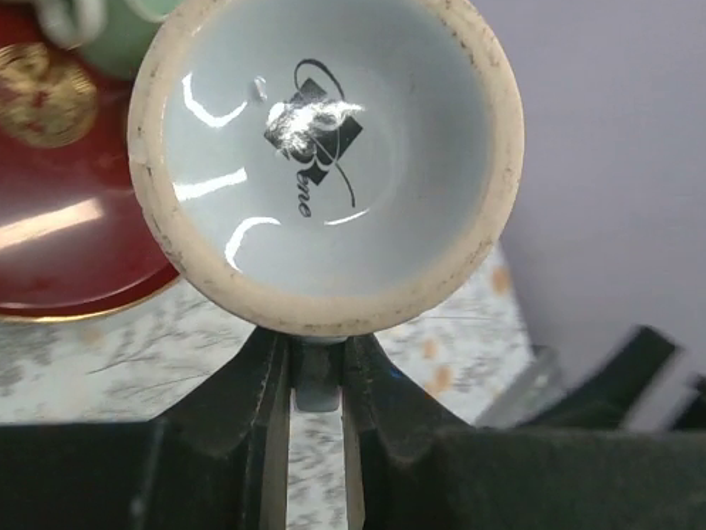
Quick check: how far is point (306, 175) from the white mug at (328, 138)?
0.008 meters
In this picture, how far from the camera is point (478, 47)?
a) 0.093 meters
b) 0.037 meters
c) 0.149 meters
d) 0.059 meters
a
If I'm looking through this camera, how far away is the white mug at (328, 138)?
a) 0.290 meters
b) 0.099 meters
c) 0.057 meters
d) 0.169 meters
b
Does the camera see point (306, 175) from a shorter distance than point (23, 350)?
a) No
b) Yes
b
